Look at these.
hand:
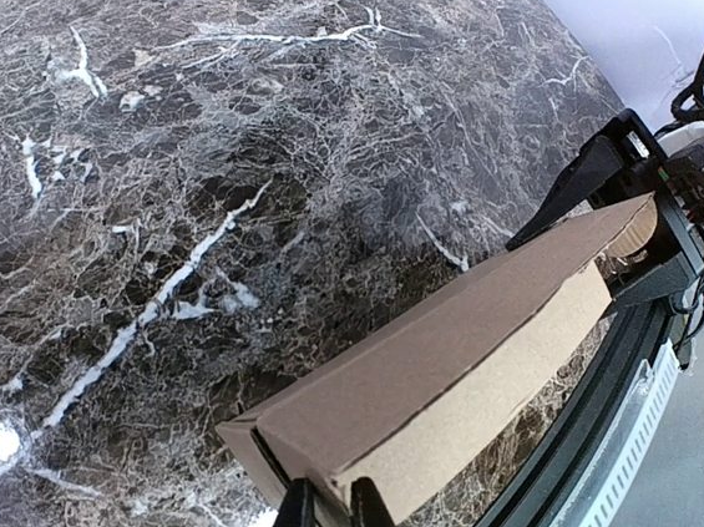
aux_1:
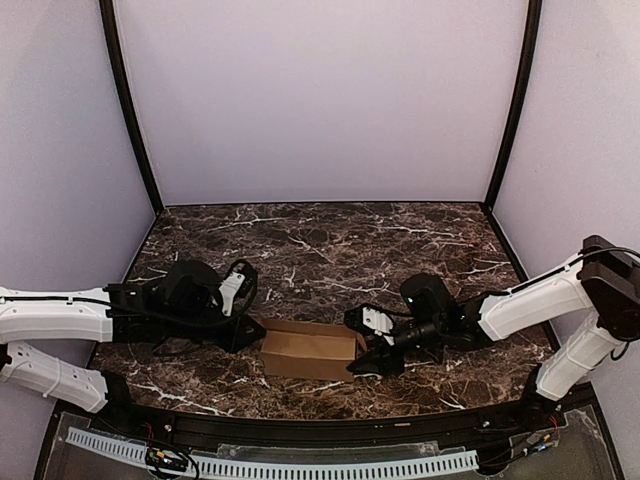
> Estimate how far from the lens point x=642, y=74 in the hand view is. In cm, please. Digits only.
51.6
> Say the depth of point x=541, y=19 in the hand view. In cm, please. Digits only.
49.0
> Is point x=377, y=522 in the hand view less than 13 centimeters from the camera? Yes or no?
Yes
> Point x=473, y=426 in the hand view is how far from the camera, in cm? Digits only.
12.5
